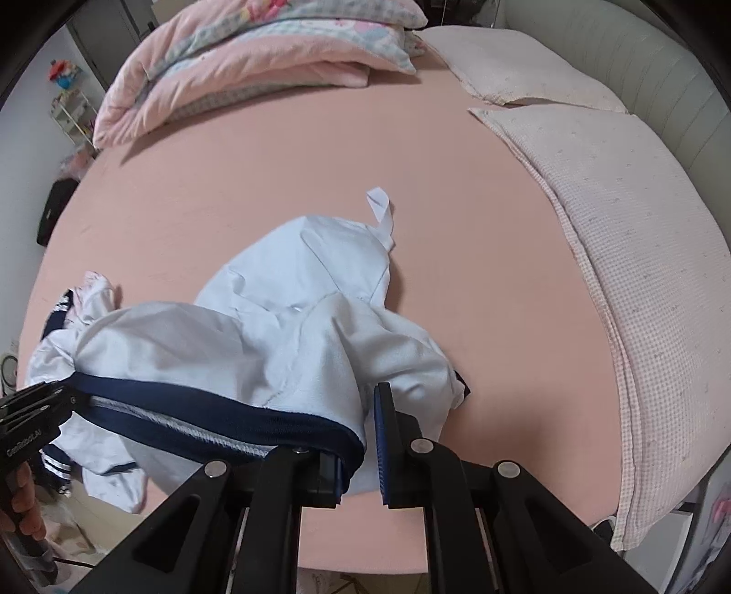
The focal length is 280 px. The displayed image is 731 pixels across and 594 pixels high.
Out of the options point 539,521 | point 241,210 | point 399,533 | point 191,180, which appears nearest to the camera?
point 539,521

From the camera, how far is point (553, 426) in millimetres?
218

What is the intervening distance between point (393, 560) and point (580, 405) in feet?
0.789

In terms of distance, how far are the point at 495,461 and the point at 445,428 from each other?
0.060m

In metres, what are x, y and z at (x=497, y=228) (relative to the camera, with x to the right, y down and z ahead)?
(0.158, -0.107, 0.302)

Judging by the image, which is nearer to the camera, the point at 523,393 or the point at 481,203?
the point at 523,393

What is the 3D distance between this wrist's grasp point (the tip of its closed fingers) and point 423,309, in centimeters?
16.6

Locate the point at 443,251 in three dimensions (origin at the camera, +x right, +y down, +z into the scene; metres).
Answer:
(0.085, -0.073, 0.299)

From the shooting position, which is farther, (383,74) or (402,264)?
(383,74)

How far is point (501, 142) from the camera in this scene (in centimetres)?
35.8

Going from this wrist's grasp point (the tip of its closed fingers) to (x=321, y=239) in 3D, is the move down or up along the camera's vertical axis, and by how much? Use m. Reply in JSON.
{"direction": "up", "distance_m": 0.114}

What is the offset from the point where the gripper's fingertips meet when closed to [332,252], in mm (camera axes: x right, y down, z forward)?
(-33, -99, 139)

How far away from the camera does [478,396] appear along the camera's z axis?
0.242 metres

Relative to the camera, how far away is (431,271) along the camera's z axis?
0.292m

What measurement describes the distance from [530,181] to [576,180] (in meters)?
0.073

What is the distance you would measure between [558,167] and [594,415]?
1.061 feet

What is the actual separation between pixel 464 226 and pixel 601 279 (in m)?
0.181

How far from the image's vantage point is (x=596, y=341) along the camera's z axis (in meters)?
0.237

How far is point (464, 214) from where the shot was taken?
0.313 meters

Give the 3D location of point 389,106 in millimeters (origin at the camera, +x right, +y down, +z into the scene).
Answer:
(45, -392, 417)

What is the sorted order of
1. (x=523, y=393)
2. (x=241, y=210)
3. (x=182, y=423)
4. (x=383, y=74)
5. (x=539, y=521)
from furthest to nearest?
(x=383, y=74) → (x=241, y=210) → (x=523, y=393) → (x=182, y=423) → (x=539, y=521)

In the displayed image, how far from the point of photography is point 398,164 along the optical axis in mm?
355

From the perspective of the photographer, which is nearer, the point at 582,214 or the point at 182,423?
the point at 182,423

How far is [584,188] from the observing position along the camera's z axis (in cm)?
26.5

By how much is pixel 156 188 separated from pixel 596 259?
777 millimetres

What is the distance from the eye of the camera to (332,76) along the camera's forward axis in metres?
0.443

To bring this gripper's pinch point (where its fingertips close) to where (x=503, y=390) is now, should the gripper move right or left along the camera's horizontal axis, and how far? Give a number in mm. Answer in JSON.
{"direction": "right", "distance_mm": 129}
